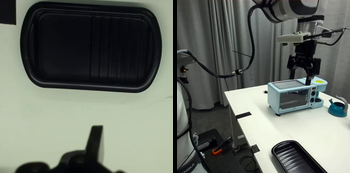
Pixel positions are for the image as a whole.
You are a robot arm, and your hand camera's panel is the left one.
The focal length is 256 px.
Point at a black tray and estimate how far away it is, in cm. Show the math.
Location: (90, 46)
Opposite edges: (19, 43), (161, 51)
Apparent span = sqrt((161 - 19)^2 + (51 - 43)^2) = 142 px
True span: about 25.7 cm
Depth = focal length * true span / apparent span = 256 * 25.7 / 142 = 46.3 cm
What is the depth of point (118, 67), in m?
0.498
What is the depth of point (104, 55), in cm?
49.3
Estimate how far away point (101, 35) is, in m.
0.486
